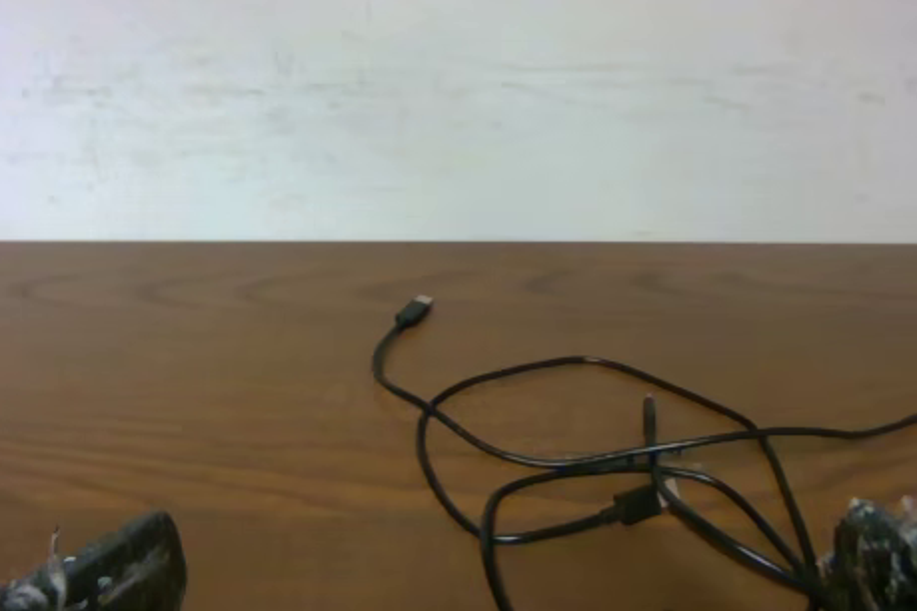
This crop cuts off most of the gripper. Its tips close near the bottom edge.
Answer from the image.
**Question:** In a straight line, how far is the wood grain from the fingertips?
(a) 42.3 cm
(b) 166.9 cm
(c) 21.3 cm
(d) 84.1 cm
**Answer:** a

